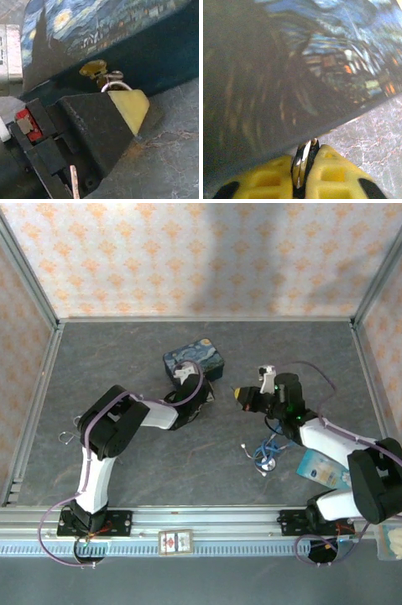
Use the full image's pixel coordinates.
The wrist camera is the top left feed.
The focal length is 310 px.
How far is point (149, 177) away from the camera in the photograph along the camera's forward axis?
0.235 m

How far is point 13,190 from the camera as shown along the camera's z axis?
7.09 inches

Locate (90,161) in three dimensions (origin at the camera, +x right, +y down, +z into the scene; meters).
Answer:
(-0.006, 0.040, 0.197)

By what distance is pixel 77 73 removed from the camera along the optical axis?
236 mm

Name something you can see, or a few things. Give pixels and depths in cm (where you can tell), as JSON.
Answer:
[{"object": "key", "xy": [77, 196]}, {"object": "padlock", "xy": [95, 72], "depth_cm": 23.6}]

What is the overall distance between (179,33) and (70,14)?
0.103 m

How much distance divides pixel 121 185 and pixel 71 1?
162 millimetres

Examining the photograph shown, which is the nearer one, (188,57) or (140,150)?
(188,57)

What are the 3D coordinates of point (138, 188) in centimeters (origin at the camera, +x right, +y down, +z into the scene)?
(3.0, 6.9, 23.7)

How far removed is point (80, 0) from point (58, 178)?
15.6 cm

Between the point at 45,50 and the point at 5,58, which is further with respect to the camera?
the point at 45,50

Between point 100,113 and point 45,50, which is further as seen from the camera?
point 45,50

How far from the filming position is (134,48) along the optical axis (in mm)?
215

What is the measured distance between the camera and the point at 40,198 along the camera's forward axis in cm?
18.8

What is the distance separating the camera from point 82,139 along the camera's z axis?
0.195 metres

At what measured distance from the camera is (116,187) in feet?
0.822

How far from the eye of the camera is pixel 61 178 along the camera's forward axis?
6.99 inches

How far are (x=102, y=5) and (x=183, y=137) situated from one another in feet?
0.384
